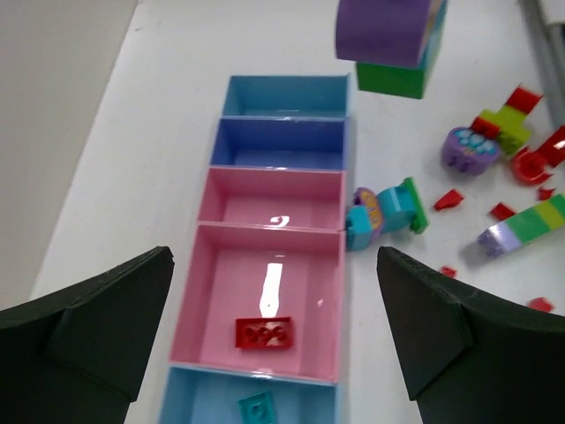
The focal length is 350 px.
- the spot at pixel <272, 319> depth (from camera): 387 millimetres.
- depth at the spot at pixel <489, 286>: 400 millimetres.
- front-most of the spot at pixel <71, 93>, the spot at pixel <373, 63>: The spot at pixel <373, 63>.
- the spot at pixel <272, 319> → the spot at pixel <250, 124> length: 247 millimetres.
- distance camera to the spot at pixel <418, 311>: 105 millimetres.
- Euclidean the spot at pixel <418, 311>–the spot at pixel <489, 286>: 358 millimetres.
